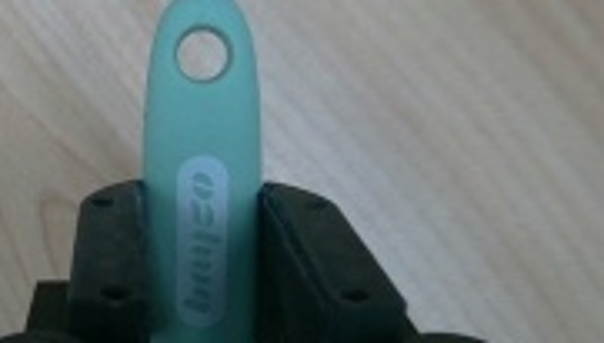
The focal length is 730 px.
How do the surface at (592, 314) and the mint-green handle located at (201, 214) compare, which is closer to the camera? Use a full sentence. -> Looking at the surface at (592, 314) and the mint-green handle located at (201, 214), the camera sits closer to the mint-green handle located at (201, 214).
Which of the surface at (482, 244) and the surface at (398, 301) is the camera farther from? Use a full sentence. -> In terms of distance to the camera, between the surface at (482, 244) and the surface at (398, 301) the larger belongs to the surface at (482, 244).
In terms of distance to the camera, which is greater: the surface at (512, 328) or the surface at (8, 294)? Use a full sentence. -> Between the surface at (8, 294) and the surface at (512, 328), the one that lies farther from the camera is the surface at (512, 328).
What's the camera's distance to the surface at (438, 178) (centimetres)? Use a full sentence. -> By my estimate, the surface at (438, 178) is 17.0 centimetres from the camera.
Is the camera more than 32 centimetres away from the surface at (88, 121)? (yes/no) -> no
